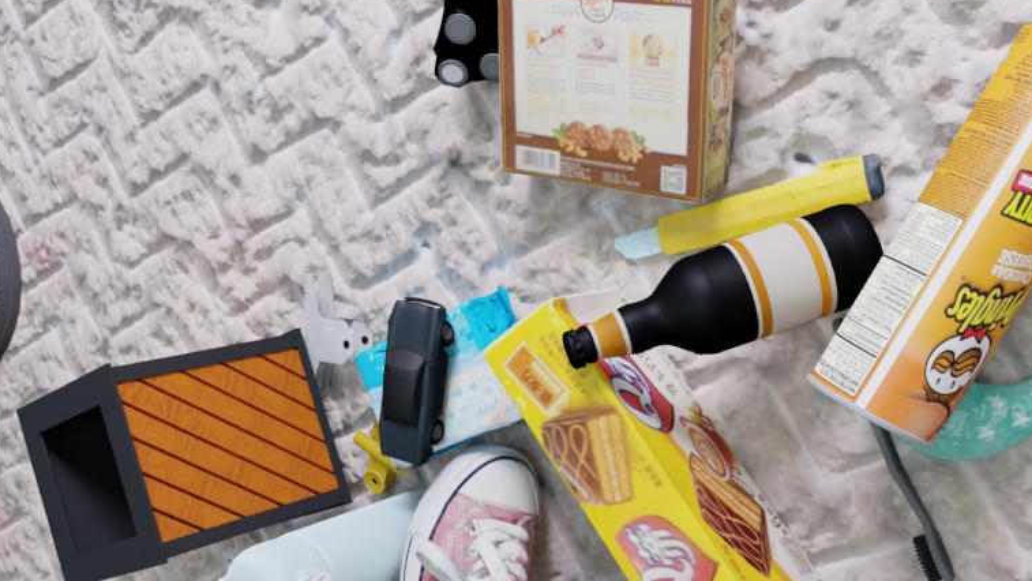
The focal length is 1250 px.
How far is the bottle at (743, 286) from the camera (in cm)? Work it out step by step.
Edge pixels: (563, 349), (880, 242)
Real size across the line of sight ≈ 19.3 cm
Size in pixels = √((880 − 563)² + (349 − 242)²) = 335 px
Distance = focal length × real size ÷ size in pixels = 1250 × 19.3 ÷ 335 = 72.0 cm
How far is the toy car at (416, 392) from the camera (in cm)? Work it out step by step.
Edge pixels: (424, 298), (406, 464)
Real size across the line of sight ≈ 11.2 cm
Size in pixels = √((424 − 406)² + (464 − 298)²) = 167 px
Distance = focal length × real size ÷ size in pixels = 1250 × 11.2 ÷ 167 = 83.8 cm
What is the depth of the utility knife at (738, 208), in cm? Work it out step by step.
Edge pixels: (614, 247), (881, 169)
Real size across the line of sight ≈ 17.2 cm
Size in pixels = √((881 − 614)² + (247 − 169)²) = 278 px
Distance = focal length × real size ÷ size in pixels = 1250 × 17.2 ÷ 278 = 77.3 cm
